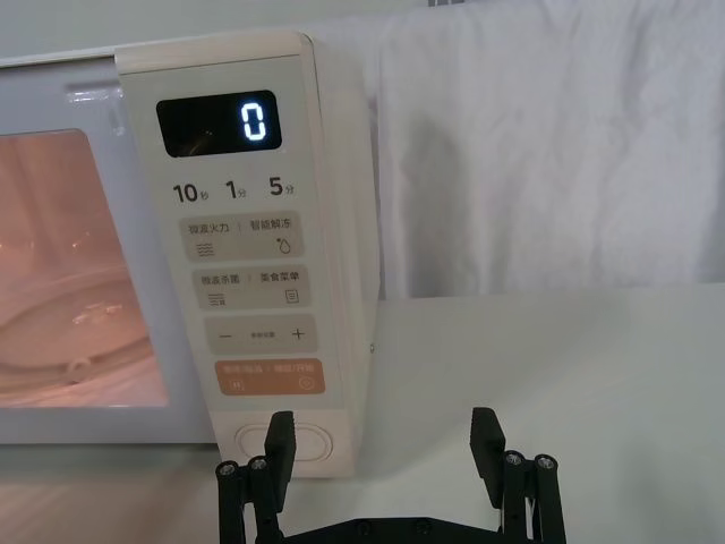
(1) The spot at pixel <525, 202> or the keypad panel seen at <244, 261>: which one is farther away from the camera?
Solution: The spot at pixel <525, 202>.
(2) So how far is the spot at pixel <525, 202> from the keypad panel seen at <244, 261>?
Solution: 16.5 inches.
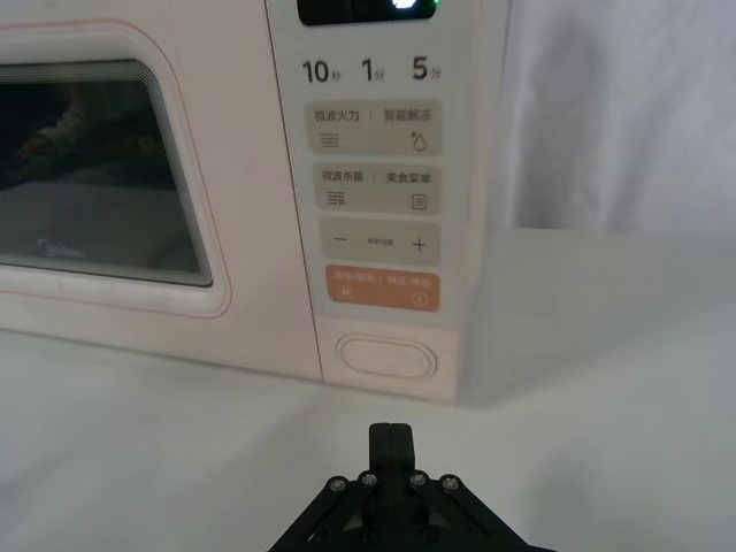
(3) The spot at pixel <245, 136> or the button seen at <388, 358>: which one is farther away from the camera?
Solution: The button seen at <388, 358>.
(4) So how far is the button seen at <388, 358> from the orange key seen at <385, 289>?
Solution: 1.8 inches.
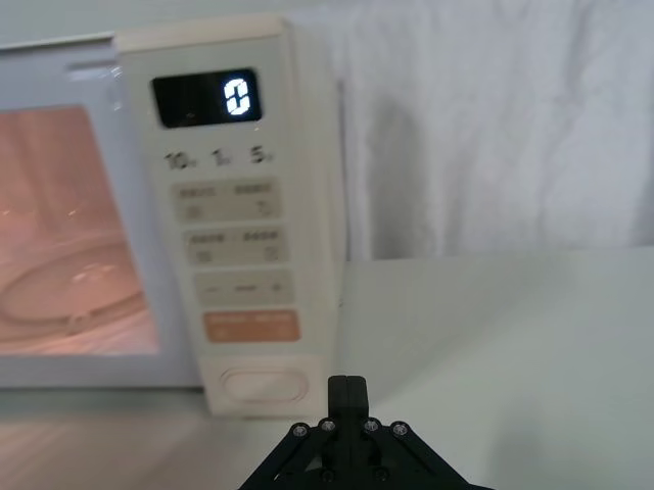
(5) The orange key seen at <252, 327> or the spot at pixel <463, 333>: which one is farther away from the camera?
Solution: The spot at pixel <463, 333>.
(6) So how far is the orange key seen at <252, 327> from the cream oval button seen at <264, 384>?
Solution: 1.8 inches.
